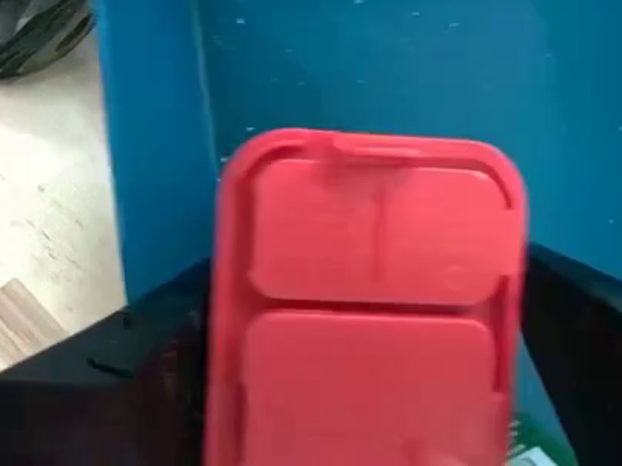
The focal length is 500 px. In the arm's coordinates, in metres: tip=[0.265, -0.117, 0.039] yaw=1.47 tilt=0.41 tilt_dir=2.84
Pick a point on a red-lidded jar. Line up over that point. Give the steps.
Red-lidded jar: pixel (368, 297)
Going straight down, the gripper lands at: (391, 273)
Offset right in the picture ≈ -0.010 m
Offset up in the picture ≈ 0.001 m
Picture right, in the arm's axes = (cos(yaw), sin(yaw)) = (cos(1.47), sin(1.47)) = (0.101, 0.995)
Picture up, in the arm's axes = (-sin(yaw), cos(yaw)) = (-0.995, 0.101)
Move = offset right × picture right + offset up × picture up = -0.010 × (0.101, 0.995) + 0.001 × (-0.995, 0.101) = (-0.002, -0.010) m
Goal = tip + move = (0.265, -0.117) + (-0.002, -0.010) = (0.263, -0.127) m
Distance to move = √((-0.002)² + (-0.010)²) = 0.010 m
Lined up already (within 0.02 m)? 0.010 < 0.02, so yes
